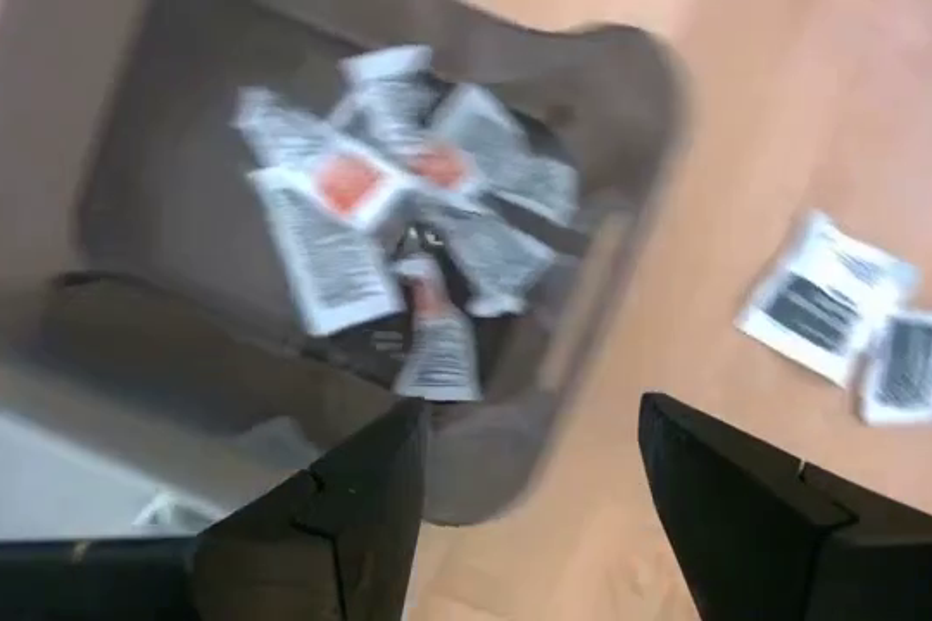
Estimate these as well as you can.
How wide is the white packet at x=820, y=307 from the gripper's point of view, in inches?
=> About 2.0 in.
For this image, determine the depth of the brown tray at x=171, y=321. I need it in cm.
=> About 21.7 cm.
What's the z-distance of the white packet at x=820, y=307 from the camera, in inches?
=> About 8.8 in.
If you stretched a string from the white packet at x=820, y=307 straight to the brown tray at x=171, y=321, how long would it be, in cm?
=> About 25.9 cm.
